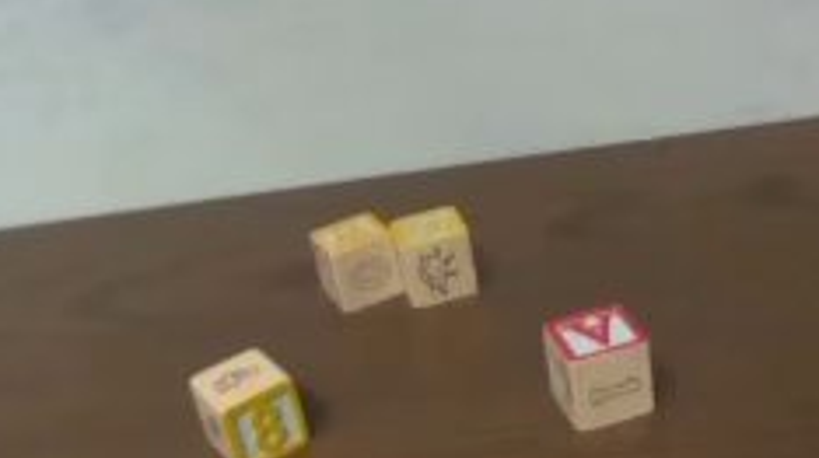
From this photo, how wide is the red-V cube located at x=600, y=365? Roughly 3 centimetres.
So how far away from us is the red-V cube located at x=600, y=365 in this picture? It's about 39 centimetres away.
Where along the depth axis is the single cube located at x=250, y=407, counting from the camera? Around 40 centimetres.
